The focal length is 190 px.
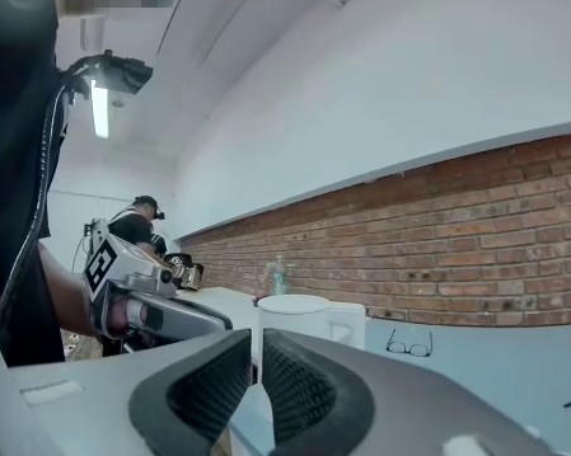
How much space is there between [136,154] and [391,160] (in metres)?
4.046

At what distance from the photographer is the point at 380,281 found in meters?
0.865

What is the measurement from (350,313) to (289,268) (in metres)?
1.026

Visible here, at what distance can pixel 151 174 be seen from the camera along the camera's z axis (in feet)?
10.153

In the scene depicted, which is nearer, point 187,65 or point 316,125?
point 316,125

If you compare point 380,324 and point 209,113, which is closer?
point 380,324

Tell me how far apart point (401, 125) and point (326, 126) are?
0.428 metres

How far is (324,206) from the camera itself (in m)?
1.156

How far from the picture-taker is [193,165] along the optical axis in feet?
8.755

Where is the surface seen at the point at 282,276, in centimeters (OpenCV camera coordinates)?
(-1.2, 28.3, 110.0)

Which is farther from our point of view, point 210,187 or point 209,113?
point 209,113

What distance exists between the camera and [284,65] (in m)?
1.379

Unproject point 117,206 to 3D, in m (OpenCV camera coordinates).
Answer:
(-2.911, -0.410, 2.605)

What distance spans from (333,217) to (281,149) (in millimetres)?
608

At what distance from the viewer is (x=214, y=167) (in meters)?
2.090

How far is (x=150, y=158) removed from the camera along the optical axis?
3.085m

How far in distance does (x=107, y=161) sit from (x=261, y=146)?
318.0cm

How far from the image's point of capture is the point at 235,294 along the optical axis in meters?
1.524

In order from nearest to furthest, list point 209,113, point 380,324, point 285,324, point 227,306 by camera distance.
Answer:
point 285,324 < point 380,324 < point 227,306 < point 209,113

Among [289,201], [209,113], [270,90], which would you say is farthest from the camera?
[209,113]

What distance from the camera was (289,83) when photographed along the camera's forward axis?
130.8cm

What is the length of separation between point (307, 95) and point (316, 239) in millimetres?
963

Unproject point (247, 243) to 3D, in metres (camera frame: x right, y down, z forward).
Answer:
(-0.343, 0.137, 1.695)
